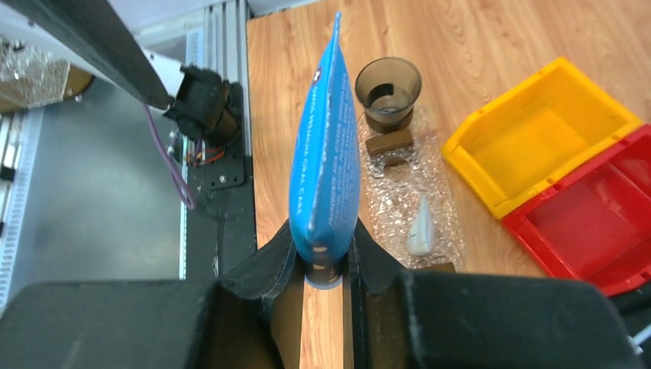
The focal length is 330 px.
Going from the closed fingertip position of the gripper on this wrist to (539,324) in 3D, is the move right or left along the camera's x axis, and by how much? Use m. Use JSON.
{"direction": "right", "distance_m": 0.027}

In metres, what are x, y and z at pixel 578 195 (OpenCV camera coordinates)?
(0.336, 0.017, 0.427)

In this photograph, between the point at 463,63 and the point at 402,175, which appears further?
the point at 463,63

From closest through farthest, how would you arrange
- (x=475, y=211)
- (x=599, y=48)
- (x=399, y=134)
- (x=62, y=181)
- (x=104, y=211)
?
(x=399, y=134), (x=475, y=211), (x=599, y=48), (x=104, y=211), (x=62, y=181)

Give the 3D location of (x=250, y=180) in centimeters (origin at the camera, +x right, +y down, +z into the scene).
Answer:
(-11.7, -0.4, 54.1)

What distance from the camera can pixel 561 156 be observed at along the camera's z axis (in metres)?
0.445

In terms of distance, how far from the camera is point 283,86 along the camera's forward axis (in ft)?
1.921

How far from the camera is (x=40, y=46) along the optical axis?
36.4 cm

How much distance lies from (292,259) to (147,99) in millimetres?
77

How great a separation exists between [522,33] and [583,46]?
0.282 feet

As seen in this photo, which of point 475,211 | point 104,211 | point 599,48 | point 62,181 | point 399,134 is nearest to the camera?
point 399,134

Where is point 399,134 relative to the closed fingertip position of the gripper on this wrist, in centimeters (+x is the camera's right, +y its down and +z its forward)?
(10.5, -7.9, 27.4)

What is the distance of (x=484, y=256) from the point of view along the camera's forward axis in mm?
431

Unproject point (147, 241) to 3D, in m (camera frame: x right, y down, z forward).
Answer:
(-0.289, 0.098, 0.544)

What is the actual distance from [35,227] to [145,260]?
257 millimetres

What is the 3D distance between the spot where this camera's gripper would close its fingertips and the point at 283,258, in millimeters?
57

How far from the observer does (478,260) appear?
0.431 metres

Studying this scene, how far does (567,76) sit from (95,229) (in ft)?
2.482

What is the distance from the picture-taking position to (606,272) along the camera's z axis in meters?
0.376

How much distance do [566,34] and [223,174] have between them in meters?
0.578

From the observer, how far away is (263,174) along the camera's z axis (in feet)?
1.774

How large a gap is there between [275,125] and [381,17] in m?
0.271

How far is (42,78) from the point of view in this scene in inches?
25.69

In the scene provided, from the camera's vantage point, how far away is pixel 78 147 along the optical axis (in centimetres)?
64.3

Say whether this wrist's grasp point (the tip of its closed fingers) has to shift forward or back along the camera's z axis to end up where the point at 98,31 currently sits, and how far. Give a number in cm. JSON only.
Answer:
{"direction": "back", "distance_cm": 4.1}

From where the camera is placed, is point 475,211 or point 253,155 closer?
point 475,211

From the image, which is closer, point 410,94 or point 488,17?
point 410,94
